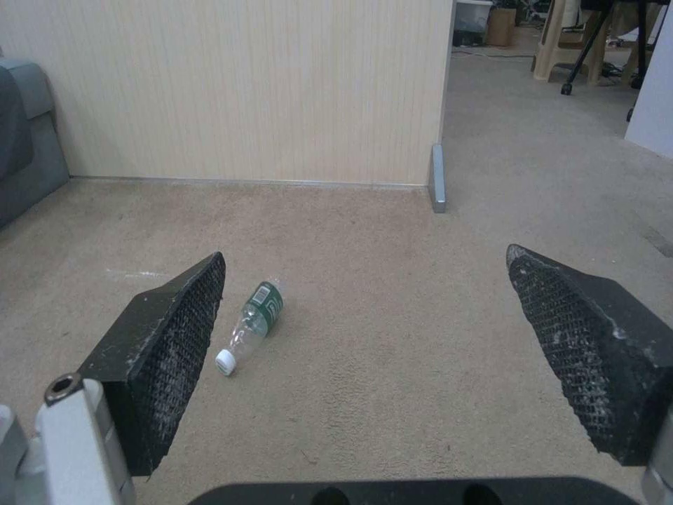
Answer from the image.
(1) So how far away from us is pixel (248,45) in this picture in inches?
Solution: Approx. 37.8 inches
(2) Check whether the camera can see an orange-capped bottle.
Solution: No
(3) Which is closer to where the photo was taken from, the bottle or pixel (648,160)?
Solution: The bottle
